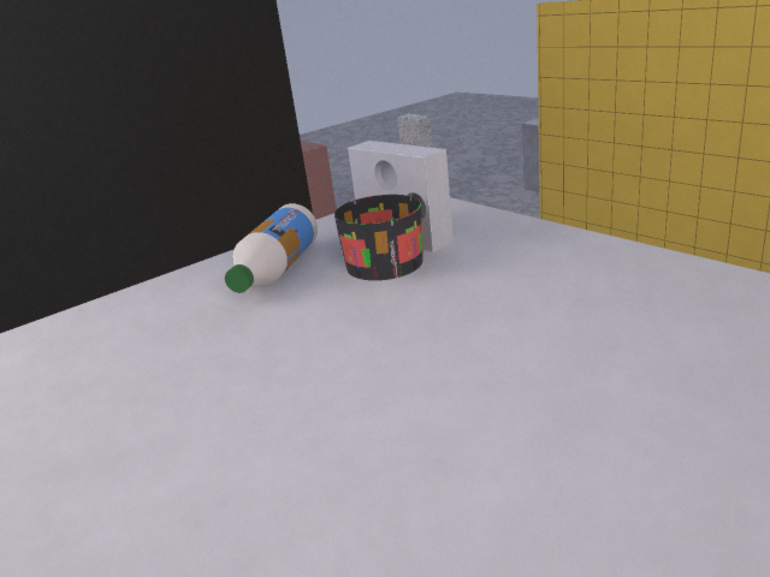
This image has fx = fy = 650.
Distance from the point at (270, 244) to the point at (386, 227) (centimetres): 14
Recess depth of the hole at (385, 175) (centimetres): 1
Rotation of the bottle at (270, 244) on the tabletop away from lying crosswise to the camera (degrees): 74
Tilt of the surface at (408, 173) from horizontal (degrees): 90
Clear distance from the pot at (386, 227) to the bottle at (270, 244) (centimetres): 5
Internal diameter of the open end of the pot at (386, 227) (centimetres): 10
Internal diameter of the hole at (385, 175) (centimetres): 4
